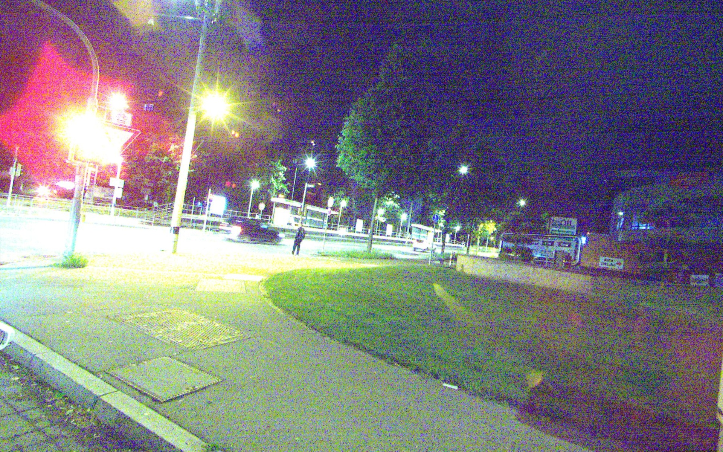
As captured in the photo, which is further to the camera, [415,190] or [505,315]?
[415,190]

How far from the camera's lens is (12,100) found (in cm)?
4035

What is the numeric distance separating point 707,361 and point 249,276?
882 centimetres

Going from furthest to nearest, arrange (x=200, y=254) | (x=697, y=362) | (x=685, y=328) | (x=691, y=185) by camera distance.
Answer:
(x=691, y=185), (x=200, y=254), (x=685, y=328), (x=697, y=362)

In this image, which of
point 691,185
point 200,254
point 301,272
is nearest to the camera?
point 301,272

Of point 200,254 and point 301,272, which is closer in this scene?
point 301,272

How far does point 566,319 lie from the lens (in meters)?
5.63

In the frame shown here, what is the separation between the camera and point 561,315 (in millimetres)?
5743

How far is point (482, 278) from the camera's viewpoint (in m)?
7.48

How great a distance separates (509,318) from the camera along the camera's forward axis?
221 inches

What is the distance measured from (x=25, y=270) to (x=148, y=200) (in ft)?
200

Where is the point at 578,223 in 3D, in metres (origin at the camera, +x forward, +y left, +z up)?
(57.89, -33.65, 1.86)

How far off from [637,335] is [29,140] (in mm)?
55674

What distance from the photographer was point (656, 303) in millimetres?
7314

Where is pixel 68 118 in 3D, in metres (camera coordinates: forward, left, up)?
(42.27, 33.49, 12.86)

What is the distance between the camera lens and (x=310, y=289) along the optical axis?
762 cm

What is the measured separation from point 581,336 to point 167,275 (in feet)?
27.2

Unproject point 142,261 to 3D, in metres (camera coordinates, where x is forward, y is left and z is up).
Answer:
(10.37, 6.15, -0.68)

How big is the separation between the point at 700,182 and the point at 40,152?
241ft

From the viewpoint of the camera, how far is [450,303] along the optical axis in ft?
20.3

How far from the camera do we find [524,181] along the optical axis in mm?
61302

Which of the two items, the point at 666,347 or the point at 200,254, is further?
the point at 200,254

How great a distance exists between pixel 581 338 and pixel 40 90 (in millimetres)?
56586
